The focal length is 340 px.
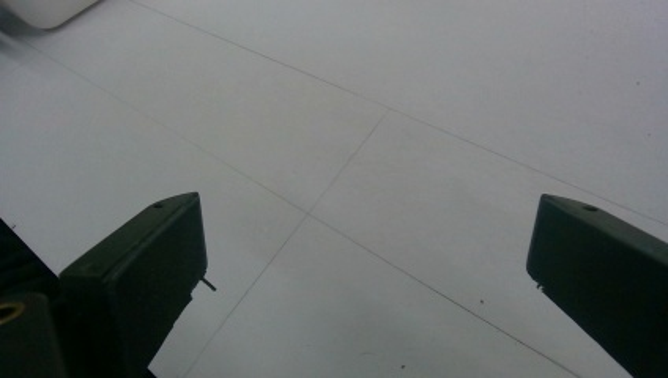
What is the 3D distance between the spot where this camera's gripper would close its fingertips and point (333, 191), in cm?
9.4

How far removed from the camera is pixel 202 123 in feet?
0.801

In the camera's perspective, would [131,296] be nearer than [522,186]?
Yes

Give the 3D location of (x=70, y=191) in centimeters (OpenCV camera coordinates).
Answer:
(-17.6, 0.2, 22.7)

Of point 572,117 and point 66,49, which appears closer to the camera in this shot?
point 572,117

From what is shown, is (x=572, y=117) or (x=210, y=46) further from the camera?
(x=210, y=46)

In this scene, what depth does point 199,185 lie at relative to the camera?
218mm

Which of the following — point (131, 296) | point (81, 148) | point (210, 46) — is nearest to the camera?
point (131, 296)

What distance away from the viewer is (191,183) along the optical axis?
0.721 ft

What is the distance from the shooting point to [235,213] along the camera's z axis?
206 mm

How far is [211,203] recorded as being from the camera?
211mm

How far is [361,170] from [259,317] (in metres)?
0.101

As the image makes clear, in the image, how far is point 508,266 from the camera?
0.569ft

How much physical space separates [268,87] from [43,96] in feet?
0.619

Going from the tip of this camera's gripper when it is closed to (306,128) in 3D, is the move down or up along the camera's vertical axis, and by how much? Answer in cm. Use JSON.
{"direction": "up", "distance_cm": 4.7}

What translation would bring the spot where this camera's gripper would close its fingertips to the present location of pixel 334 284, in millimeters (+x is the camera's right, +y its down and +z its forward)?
(-8, 43, 66)

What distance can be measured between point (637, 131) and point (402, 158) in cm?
14.0

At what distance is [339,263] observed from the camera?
0.603ft

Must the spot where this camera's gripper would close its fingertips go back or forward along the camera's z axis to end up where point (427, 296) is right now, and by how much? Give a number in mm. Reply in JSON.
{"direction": "forward", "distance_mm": 58}

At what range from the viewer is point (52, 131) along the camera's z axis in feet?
0.839

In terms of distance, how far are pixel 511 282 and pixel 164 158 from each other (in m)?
0.223

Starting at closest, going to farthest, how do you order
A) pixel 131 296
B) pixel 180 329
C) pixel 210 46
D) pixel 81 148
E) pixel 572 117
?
pixel 131 296
pixel 180 329
pixel 572 117
pixel 81 148
pixel 210 46

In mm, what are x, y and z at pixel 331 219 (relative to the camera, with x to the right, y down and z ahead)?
(-1, 18, 197)

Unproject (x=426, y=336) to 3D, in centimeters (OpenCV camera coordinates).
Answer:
(4.4, 7.0, 16.2)

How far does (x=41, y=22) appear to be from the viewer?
12.13 inches

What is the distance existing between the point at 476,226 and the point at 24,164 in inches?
12.04

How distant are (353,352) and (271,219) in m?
0.084
